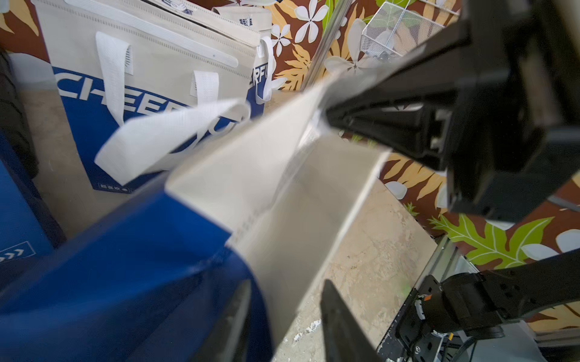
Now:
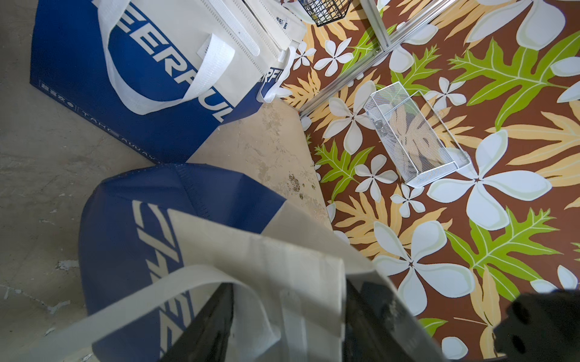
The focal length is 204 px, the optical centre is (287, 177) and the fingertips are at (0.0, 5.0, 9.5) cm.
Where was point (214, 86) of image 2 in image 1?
[216, 113]
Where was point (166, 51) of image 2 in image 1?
[167, 107]
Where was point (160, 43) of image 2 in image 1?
[160, 104]
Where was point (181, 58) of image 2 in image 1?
[180, 105]
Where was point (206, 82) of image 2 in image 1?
[208, 113]
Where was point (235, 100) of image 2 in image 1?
[237, 115]
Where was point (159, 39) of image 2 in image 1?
[158, 101]
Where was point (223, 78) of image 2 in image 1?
[219, 102]
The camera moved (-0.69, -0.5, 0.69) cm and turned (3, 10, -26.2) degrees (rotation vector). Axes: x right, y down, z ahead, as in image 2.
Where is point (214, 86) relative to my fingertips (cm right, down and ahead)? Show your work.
Same point in image 1: (216, 113)
Lens distortion: small
Corrected for the turn = (216, 113) rotated by (-3, -10, 26.2) degrees = (212, 87)
Shift in x = 212 - 214 = -2 px, too small to triangulate
Depth ~ 24.0 cm
Right of the camera ~ -8.6 cm
Down from the camera ~ -10.1 cm
Offset = (right, down, depth) - fingertips = (-8.6, -10.1, 24.0) - (0.0, 5.0, 9.5) = (-8.6, -15.1, 14.5) cm
Would closing now pinch that exact spot? no
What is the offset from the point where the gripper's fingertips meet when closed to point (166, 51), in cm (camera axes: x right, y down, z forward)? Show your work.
Same point in image 1: (167, 107)
Lens distortion: small
Corrected for the turn = (167, 107) rotated by (-3, -10, 26.2) degrees = (166, 54)
Shift in y = 54 - 51 = 3 px, too small to triangulate
Depth ~ 22.6 cm
Right of the camera ~ -13.5 cm
Down from the camera ~ -13.2 cm
Offset = (right, down, depth) - fingertips = (-13.5, -13.2, 22.6) - (0.0, 5.0, 9.5) = (-13.5, -18.2, 13.1) cm
Would closing now pinch that exact spot? no
